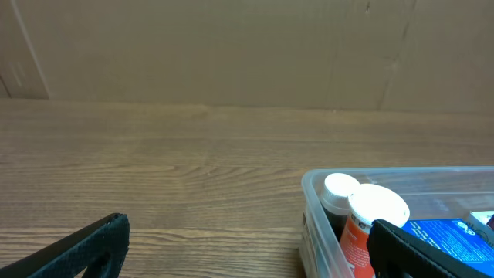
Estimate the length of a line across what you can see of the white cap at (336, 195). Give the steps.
Actual size ~ 3.4 cm
Edges: (330, 211), (345, 174)
Size in pixels = sqrt((345 - 330)**2 + (211 - 174)**2) = 40 px
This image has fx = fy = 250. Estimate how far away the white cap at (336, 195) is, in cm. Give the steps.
Distance from the camera = focal length * actual size / size in pixels = 250 * 3.4 / 40 = 21.2 cm
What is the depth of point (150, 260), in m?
0.26
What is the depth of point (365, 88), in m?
0.61
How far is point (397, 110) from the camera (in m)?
0.65
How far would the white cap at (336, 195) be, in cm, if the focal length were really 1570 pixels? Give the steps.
Distance from the camera = focal length * actual size / size in pixels = 1570 * 3.4 / 40 = 133.4 cm
